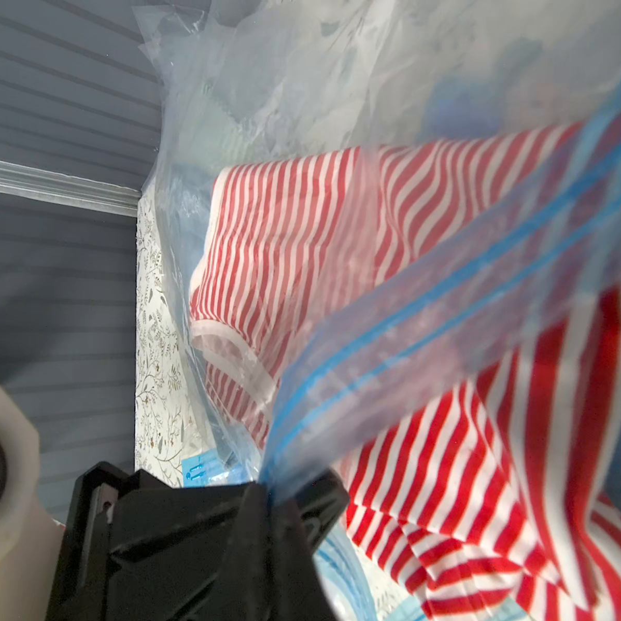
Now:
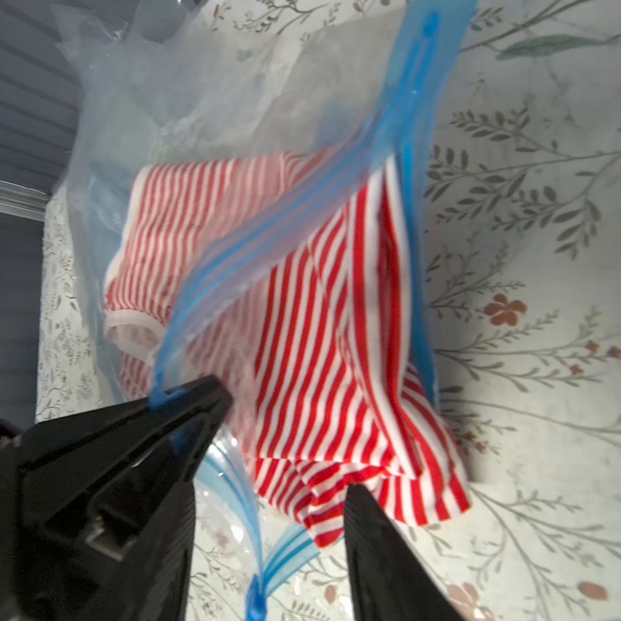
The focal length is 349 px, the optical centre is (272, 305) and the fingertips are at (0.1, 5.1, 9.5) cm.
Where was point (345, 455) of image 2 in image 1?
[469, 536]
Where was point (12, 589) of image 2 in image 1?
out of view
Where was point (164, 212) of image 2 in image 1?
[244, 219]
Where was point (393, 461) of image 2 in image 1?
[547, 568]
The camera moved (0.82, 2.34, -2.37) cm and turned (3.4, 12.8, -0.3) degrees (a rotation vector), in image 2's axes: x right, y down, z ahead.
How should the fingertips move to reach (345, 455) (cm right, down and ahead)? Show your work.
In image 1: (469, 536)
Lens distortion: small
Corrected for the turn = (469, 536) rotated by (-3.4, -12.8, 0.3) degrees = (381, 544)
Shift in y = 544 - 455 = 89 px
Pixels from centre = 544 - 305 = 239 px
Depth = (focal length · move down - pixels from centre · move ahead) / shift = (349 · 2.34 - 239 · (-2.37)) / 89 = (816.66 - (-566.43)) / 89 = 1383.09 / 89 = 15.5 cm
Right of the camera ≈ 3.3 cm
Down from the camera ≈ 6.2 cm
Offset = (right, down, depth) - fingertips = (3.3, 6.2, 15.5) - (0.1, 5.1, 9.5) = (3.2, 1.1, 6.0) cm
Would closing now pinch that exact spot? no
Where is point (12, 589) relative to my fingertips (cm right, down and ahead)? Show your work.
In image 1: out of view, so can't triangulate
Depth ≈ 9.5 cm
Right of the camera ≈ -7.1 cm
Down from the camera ≈ 7.2 cm
Offset = (right, down, depth) - fingertips = (-7.1, 7.2, 9.5) - (0.1, 5.1, 9.5) = (-7.2, 2.1, 0.0) cm
Would closing now pinch that exact spot? no
